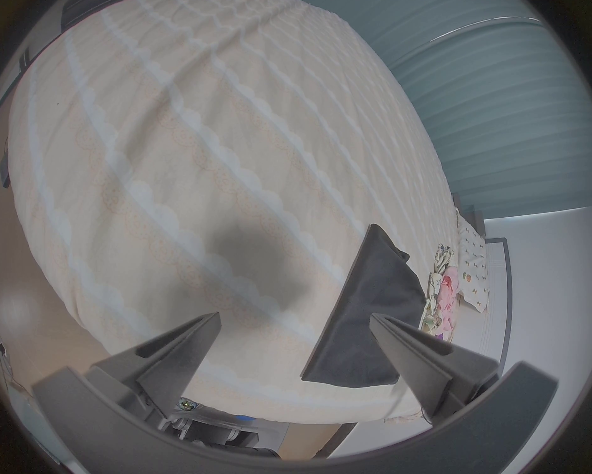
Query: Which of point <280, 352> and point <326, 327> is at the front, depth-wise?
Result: point <280, 352>
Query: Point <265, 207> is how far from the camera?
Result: 148 millimeters
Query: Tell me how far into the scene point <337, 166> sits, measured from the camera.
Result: 208 millimeters
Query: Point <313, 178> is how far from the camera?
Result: 183 millimeters
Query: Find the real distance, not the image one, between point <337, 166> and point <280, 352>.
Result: 231 millimeters
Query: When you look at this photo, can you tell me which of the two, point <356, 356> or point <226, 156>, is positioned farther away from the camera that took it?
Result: point <356, 356>
